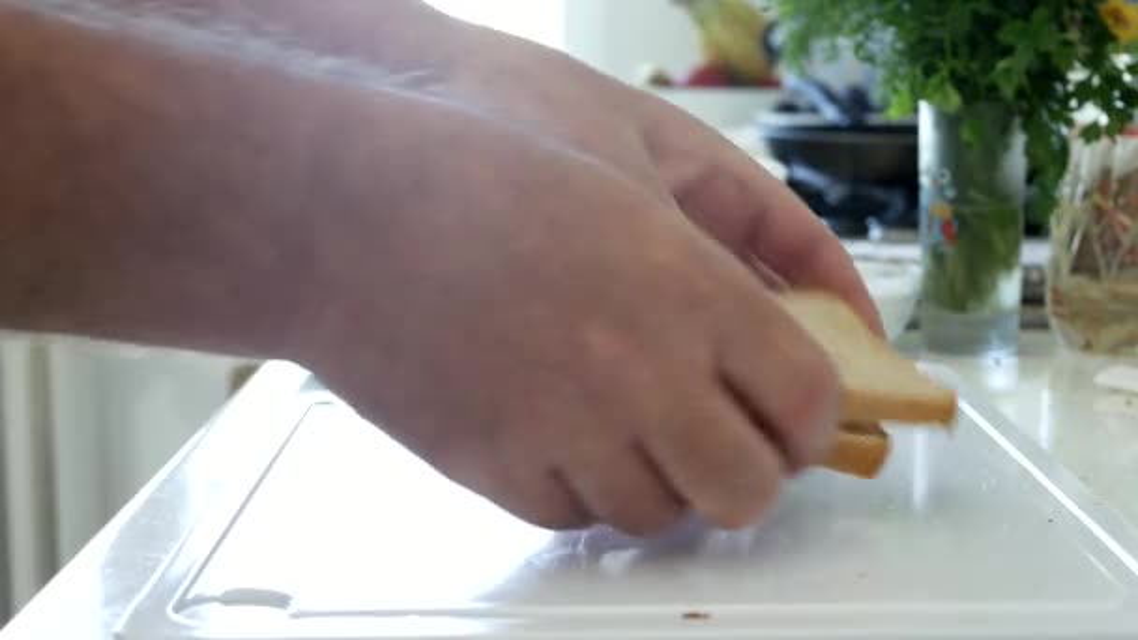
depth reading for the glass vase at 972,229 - 1.3 m.
